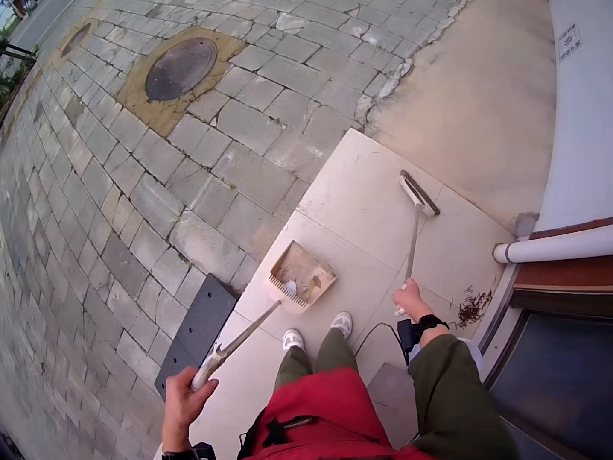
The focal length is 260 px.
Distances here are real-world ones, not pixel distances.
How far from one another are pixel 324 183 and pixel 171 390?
1133 millimetres

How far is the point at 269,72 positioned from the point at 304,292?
4.622ft

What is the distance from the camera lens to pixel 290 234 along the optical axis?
1.270 m

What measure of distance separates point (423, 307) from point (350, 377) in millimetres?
441

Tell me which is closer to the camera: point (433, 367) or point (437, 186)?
point (433, 367)

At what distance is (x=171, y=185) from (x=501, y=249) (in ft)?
6.408

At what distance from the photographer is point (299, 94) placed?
1518 mm

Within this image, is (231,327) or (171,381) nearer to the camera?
(171,381)

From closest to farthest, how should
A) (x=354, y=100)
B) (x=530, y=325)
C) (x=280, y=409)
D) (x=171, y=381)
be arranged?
(x=171, y=381) < (x=280, y=409) < (x=530, y=325) < (x=354, y=100)

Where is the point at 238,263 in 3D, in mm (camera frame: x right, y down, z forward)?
(-364, 180, 1379)

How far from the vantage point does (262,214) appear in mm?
1394

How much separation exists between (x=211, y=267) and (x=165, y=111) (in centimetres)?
114.7

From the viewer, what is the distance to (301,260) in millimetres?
1204

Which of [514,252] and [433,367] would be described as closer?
[433,367]

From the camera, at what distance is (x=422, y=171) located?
4.166 feet

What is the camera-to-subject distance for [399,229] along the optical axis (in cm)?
121.1

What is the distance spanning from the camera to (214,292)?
1317mm

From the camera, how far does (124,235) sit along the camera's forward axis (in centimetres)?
143.3

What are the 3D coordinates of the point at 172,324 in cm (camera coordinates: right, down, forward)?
(-78.6, 55.1, 132.3)

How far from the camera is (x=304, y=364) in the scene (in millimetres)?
1051

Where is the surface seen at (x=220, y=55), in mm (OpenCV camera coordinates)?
(-676, -1272, 1583)

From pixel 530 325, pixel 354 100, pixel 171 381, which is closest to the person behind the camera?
pixel 171 381

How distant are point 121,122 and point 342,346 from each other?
2122 millimetres
